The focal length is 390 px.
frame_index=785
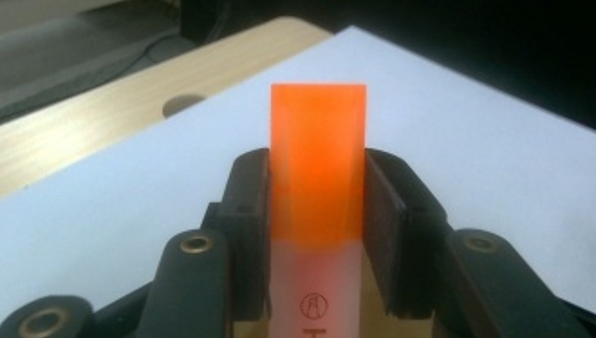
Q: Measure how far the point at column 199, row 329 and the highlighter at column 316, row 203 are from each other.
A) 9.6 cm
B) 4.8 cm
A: B) 4.8 cm
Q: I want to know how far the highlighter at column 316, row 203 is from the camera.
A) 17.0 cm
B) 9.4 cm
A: B) 9.4 cm
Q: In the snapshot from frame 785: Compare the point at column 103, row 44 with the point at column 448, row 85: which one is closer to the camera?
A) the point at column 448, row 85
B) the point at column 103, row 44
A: A) the point at column 448, row 85
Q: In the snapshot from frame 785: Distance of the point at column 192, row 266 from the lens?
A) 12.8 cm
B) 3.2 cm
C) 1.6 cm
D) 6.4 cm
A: D) 6.4 cm
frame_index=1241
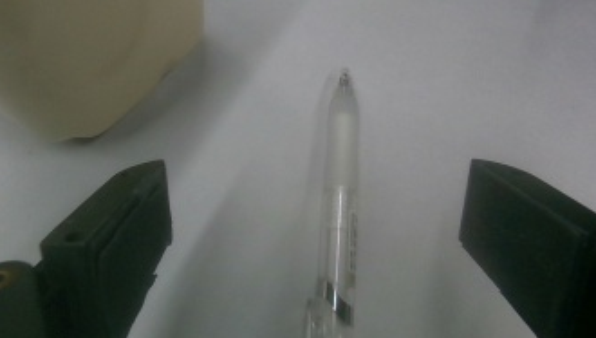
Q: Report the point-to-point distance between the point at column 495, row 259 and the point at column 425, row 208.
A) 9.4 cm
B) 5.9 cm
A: B) 5.9 cm
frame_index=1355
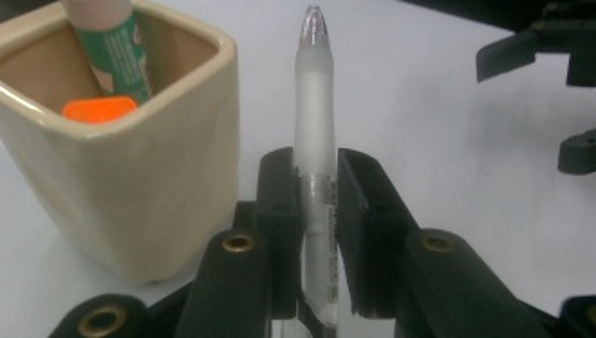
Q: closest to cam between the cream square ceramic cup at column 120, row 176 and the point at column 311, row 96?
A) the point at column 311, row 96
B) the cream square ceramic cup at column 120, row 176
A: A) the point at column 311, row 96
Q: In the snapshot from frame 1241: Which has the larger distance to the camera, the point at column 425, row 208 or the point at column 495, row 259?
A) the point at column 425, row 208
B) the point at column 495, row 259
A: A) the point at column 425, row 208
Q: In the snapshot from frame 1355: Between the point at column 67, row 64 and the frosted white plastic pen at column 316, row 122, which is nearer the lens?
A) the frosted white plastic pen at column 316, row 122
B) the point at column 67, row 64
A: A) the frosted white plastic pen at column 316, row 122
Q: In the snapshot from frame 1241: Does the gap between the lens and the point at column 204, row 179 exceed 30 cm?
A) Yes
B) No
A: B) No
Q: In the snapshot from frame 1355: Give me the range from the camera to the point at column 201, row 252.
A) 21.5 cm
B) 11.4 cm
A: A) 21.5 cm
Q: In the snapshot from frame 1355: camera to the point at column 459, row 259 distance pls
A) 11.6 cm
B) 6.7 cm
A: B) 6.7 cm
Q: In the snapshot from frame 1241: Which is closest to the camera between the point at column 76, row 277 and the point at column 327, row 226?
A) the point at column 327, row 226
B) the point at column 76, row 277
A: B) the point at column 76, row 277
